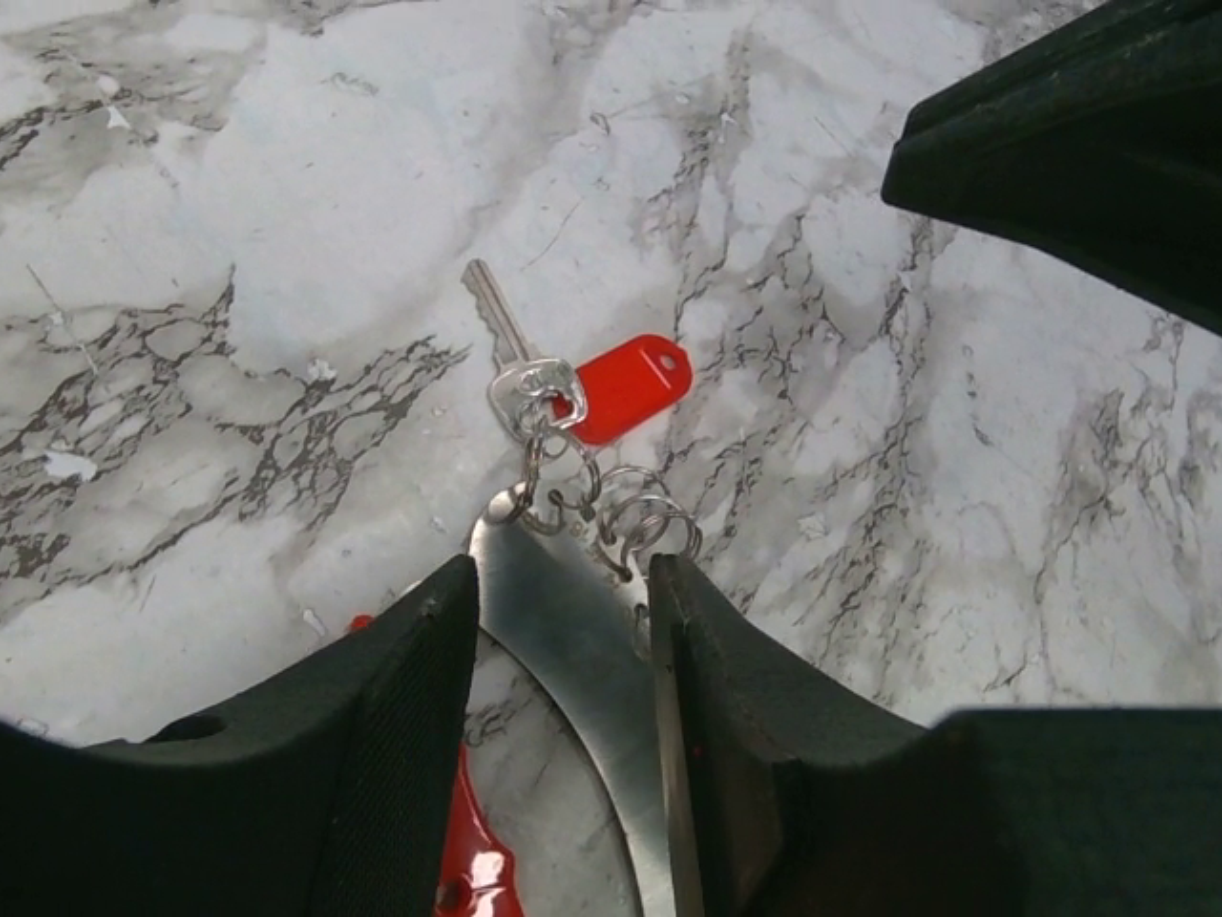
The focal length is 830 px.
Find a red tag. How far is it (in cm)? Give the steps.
Pixel: (638, 377)
Edges: (608, 354), (645, 419)
Size in the image = √((645 - 608)² + (419 - 354)²) = 75 px
True size ≈ 2.1 cm
Distance from the camera = focal length · true size / size in the image = 830 · 2.1 / 75 = 23.2 cm
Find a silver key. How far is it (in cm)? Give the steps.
Pixel: (537, 377)
Edges: (475, 261), (543, 410)
Size in the image = √((543 - 475)² + (410 - 261)²) = 164 px
True size ≈ 4.6 cm
Distance from the camera = focal length · true size / size in the image = 830 · 4.6 / 164 = 23.3 cm
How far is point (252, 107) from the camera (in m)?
0.21
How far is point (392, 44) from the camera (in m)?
0.24
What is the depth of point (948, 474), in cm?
29.0
